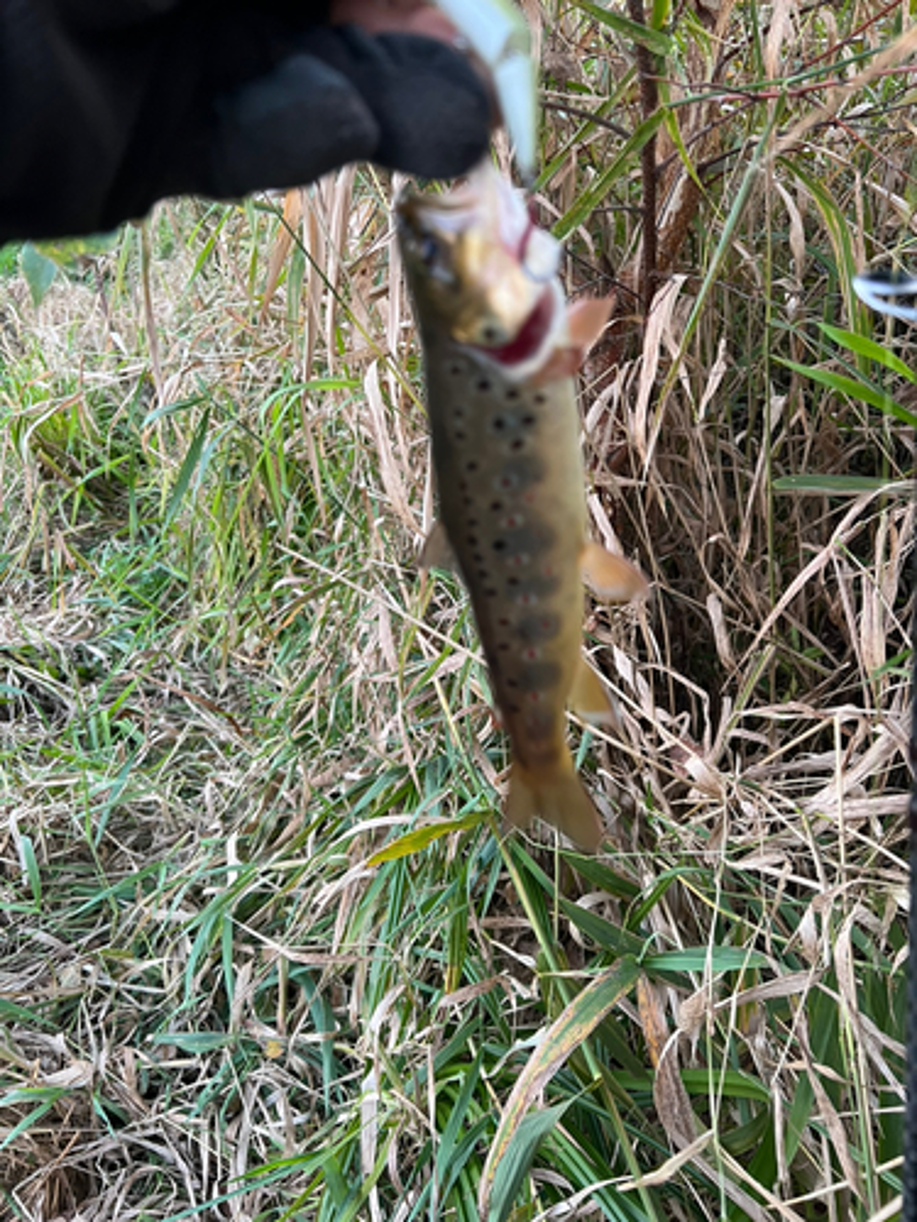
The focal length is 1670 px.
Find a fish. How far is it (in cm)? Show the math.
Pixel: (514, 472)
Edge pixels: (470, 174), (578, 844)
Apparent size = √((578 - 470)² + (844 - 174)²) = 679 px
True size ≈ 16.5 cm
Distance = focal length × true size / apparent size = 1670 × 16.5 / 679 = 40.6 cm
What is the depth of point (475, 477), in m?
0.41
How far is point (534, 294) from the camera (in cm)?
39.0
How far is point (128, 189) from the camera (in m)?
0.39
